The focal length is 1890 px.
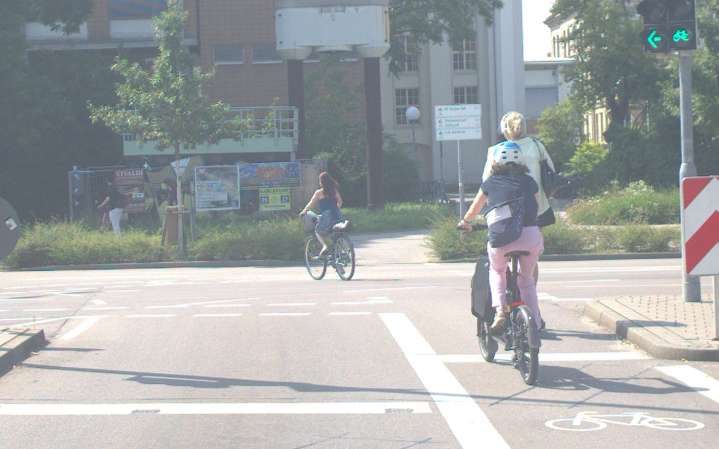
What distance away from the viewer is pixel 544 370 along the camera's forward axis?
12.6m

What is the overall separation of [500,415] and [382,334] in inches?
215

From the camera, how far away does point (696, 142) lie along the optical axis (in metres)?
72.7

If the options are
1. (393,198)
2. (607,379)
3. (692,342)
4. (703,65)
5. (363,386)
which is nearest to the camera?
(363,386)

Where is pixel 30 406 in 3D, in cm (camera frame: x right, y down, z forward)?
(-206, 113, 1180)

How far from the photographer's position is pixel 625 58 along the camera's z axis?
254ft

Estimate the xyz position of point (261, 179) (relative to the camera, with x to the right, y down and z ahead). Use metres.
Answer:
(-2.68, -1.23, 51.88)

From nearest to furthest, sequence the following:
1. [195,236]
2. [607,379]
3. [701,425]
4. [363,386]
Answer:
[701,425], [363,386], [607,379], [195,236]

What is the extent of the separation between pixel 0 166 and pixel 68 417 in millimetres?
52026

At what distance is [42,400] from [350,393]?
2013 millimetres

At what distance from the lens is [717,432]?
35.0ft

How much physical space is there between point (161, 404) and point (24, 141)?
43504mm

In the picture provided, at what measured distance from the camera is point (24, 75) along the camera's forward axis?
180 ft

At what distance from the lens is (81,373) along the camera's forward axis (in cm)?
1380

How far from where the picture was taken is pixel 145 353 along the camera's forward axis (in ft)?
50.3

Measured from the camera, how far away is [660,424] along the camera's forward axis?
36.1 feet

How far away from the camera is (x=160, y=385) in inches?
517

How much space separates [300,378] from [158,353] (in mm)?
2153

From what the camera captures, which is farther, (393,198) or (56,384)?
(393,198)

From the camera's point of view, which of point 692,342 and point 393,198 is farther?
point 393,198

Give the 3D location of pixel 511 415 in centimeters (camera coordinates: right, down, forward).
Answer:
(90, 113, 1127)

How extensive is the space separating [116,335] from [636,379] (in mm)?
5581

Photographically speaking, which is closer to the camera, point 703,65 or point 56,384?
point 56,384
